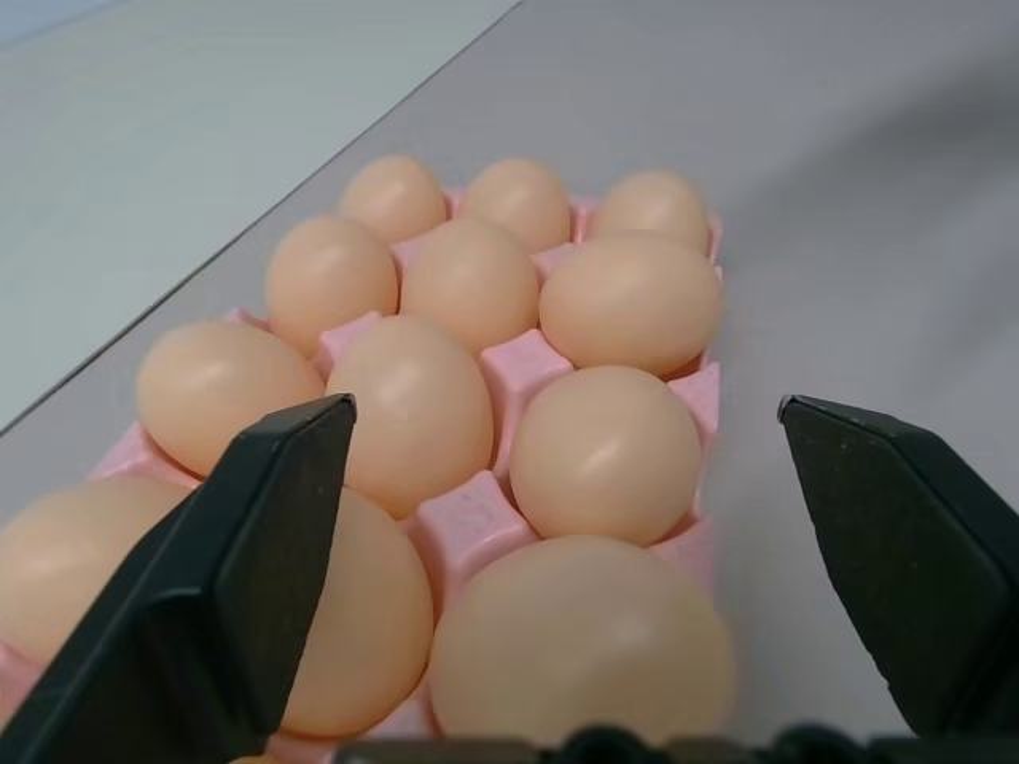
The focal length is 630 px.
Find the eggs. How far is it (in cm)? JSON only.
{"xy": [610, 449], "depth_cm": 11.7}
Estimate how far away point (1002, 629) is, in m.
0.059
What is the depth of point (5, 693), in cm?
10.6
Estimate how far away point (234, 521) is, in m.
0.064
